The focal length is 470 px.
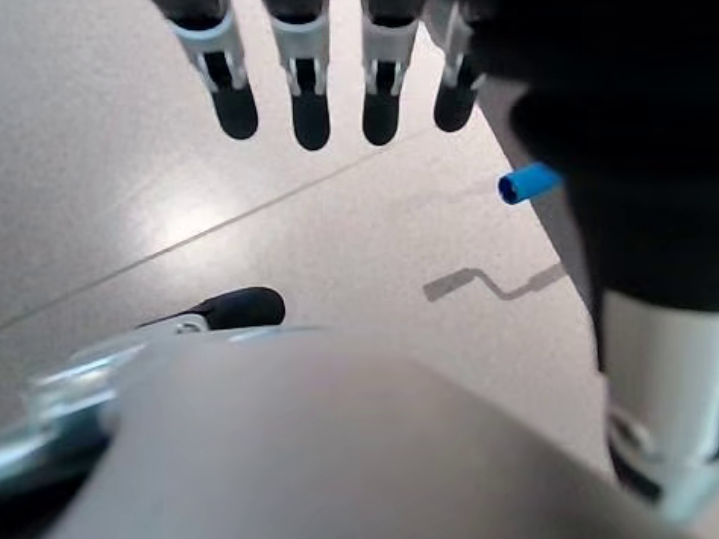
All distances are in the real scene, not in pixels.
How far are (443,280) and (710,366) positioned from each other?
54.2 centimetres

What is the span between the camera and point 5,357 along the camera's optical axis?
496mm

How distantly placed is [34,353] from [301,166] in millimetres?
357

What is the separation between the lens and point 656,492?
0.235 ft

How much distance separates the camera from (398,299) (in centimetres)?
58.3

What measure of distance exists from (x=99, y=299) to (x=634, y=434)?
0.559 m

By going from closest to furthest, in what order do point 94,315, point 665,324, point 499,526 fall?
point 665,324
point 499,526
point 94,315

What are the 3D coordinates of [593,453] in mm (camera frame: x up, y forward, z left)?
(-232, 580, -296)

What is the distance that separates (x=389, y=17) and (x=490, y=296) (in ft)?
1.637

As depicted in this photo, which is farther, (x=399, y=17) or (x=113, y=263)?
(x=113, y=263)

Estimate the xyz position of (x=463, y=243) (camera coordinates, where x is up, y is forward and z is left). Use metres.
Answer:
(0.033, 0.614, -0.135)

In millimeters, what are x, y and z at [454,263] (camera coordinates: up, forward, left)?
(7, 606, -122)

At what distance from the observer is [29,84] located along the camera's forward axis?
0.556m

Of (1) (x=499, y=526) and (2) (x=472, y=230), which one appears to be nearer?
(1) (x=499, y=526)

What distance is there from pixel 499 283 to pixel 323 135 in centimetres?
46.6

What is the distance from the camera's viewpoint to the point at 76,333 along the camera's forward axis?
512mm

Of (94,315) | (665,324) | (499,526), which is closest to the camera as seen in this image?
(665,324)

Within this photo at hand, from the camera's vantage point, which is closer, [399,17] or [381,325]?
[399,17]

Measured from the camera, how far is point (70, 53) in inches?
22.47

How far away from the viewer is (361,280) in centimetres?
58.0

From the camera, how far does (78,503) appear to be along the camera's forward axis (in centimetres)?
13.4

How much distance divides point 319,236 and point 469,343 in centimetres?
23.0

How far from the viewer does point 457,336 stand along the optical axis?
58.6 cm
